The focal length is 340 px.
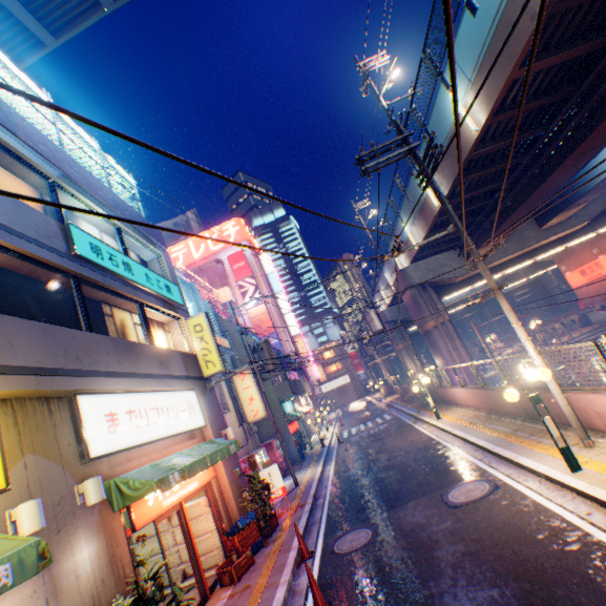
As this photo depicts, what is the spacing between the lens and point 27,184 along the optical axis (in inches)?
347

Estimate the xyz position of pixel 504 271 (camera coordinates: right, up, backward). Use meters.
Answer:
(14.84, 2.27, -24.85)

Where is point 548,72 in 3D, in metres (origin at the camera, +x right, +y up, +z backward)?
(7.53, 7.02, -10.50)

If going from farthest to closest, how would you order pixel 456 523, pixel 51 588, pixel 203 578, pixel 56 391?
pixel 203 578 > pixel 456 523 > pixel 56 391 > pixel 51 588

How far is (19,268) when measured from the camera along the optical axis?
23.8ft

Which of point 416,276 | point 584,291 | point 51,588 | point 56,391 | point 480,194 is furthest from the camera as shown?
point 584,291

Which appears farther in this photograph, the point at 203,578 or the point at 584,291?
the point at 584,291

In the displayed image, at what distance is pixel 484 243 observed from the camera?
2044 cm

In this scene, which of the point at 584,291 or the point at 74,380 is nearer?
the point at 74,380

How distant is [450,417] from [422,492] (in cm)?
783

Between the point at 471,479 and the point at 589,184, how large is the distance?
1820 centimetres

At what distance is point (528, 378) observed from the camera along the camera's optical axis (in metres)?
7.65

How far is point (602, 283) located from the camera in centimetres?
2959

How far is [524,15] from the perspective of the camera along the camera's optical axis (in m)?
8.33

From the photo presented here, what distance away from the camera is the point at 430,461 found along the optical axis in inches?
474

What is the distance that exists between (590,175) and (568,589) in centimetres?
2095

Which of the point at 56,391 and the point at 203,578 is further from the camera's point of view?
the point at 203,578

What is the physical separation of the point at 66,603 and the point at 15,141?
953 cm

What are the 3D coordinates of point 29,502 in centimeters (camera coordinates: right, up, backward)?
(-386, -282, -466)

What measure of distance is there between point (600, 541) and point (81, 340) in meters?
10.0

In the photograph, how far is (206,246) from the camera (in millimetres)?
51697

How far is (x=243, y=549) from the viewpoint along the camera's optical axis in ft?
30.8

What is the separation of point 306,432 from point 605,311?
85.7 feet
